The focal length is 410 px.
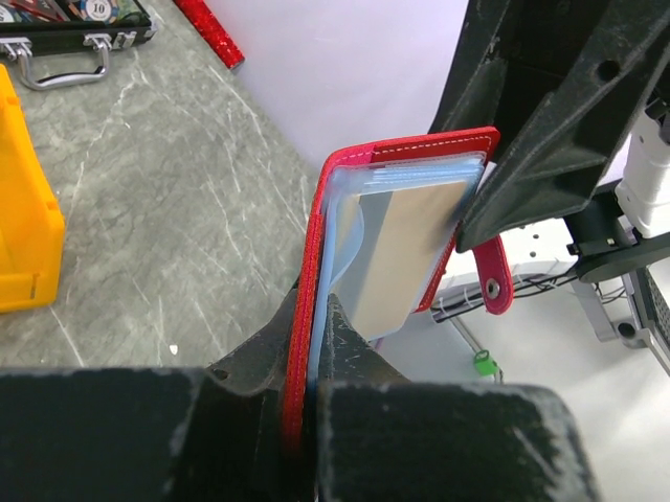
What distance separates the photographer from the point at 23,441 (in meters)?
0.031

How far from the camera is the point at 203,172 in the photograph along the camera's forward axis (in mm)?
528

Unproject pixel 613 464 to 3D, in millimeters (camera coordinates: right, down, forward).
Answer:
(762, 575, 1102)

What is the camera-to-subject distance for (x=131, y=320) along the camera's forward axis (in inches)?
14.89

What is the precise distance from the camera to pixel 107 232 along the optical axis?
0.397 metres

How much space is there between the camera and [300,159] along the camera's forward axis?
0.716 m

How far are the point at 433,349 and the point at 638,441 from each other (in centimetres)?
70.4

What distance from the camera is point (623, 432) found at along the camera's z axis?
103.4 cm

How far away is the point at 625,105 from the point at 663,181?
24.1 cm

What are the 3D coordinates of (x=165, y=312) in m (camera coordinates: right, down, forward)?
(-0.167, 0.058, 0.407)

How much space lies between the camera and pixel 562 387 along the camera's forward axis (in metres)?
1.012

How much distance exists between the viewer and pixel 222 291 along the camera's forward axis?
18.53 inches

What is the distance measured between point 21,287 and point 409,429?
34.4cm

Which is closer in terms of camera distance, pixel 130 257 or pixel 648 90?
pixel 648 90

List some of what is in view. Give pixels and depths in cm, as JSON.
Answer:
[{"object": "credit cards", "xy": [403, 246], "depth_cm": 16.5}]

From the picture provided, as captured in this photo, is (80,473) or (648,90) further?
(648,90)

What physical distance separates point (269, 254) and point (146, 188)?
17.6 centimetres

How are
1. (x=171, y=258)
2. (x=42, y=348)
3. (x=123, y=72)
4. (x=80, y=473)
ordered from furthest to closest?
(x=123, y=72) → (x=171, y=258) → (x=42, y=348) → (x=80, y=473)
